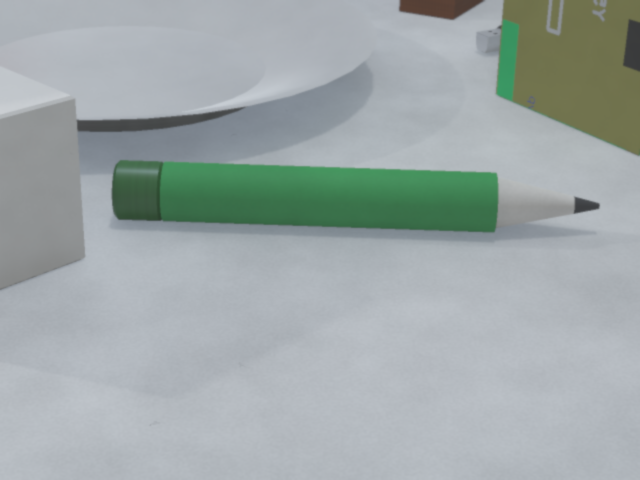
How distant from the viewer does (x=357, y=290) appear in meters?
0.351

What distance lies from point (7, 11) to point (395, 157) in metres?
0.204

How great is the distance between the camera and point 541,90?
0.475 meters

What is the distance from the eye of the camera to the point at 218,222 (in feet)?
1.259

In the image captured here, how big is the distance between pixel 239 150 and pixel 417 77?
0.345 ft

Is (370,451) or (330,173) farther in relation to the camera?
(330,173)

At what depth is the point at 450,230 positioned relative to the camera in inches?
15.05

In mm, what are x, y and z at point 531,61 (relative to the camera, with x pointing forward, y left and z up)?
(476, -78, 65)

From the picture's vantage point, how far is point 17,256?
0.346 m

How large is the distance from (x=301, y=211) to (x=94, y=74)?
15.5cm

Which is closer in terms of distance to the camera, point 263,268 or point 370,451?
point 370,451

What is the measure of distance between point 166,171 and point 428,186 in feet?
0.251

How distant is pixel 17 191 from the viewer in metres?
0.340

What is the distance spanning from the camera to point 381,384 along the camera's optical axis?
0.308m

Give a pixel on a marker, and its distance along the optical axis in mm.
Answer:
(331, 197), 376 mm

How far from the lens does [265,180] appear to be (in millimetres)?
377

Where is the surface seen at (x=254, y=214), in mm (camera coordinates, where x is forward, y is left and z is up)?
(379, 19, 7)

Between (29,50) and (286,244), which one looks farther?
(29,50)
